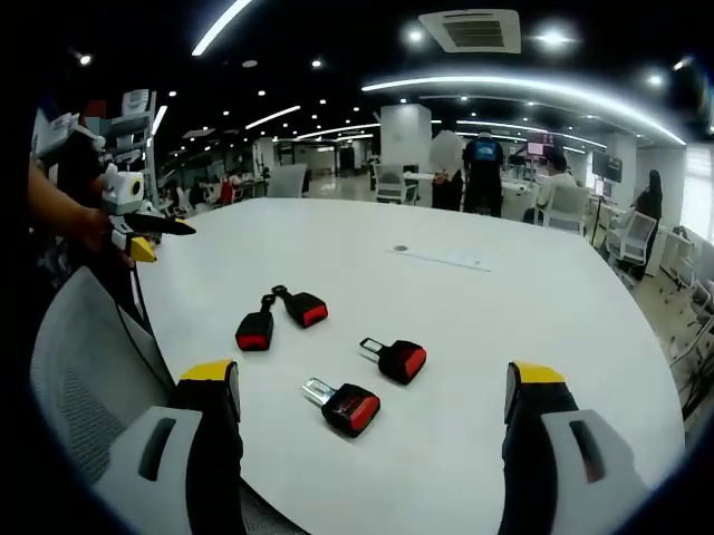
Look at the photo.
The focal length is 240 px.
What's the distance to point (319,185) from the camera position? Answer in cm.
564.0
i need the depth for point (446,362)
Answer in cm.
28.2
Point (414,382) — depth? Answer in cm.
25.8
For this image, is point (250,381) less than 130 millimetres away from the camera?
no
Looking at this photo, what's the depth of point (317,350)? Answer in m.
0.316
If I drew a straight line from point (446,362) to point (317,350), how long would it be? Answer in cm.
18.0
